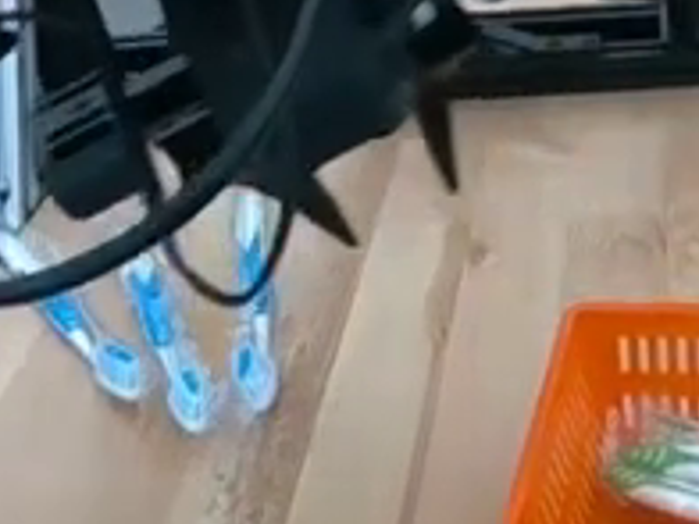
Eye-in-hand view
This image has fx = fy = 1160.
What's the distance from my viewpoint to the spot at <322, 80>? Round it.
33 centimetres.
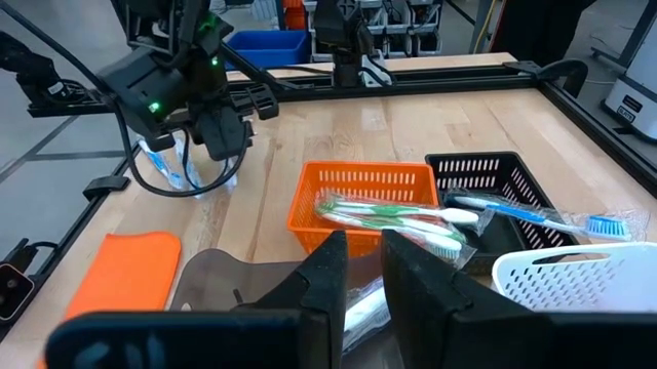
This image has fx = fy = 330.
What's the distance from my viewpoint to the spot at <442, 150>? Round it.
50 centimetres.
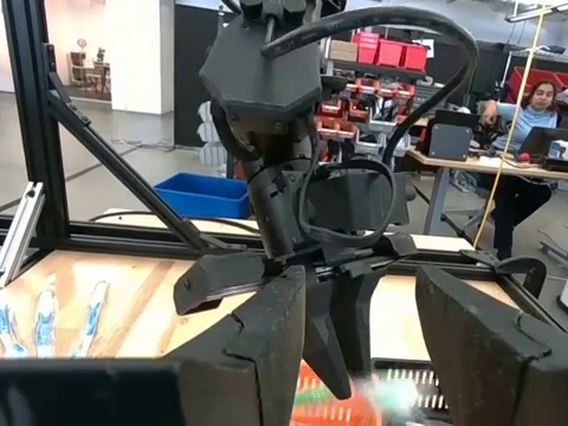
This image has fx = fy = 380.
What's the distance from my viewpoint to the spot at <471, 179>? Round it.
336 centimetres.
